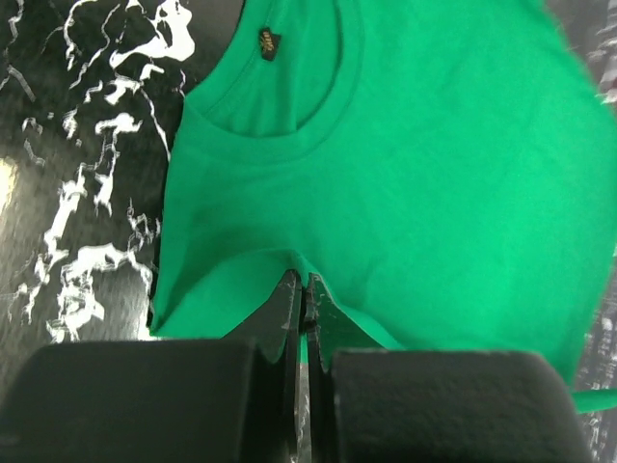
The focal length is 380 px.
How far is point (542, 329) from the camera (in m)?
0.469
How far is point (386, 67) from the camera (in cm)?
29.6
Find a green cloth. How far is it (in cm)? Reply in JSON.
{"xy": [418, 153], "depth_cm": 32.6}
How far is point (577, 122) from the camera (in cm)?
45.1
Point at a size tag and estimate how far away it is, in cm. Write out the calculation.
Pixel: (268, 40)
Opposite edges: (263, 58), (271, 32)
Size in the image = √((271 - 263)² + (58 - 32)²) = 27 px
Real size ≈ 1.8 cm
Distance from the camera = focal length · real size / size in the image = 380 · 1.8 / 27 = 25.3 cm
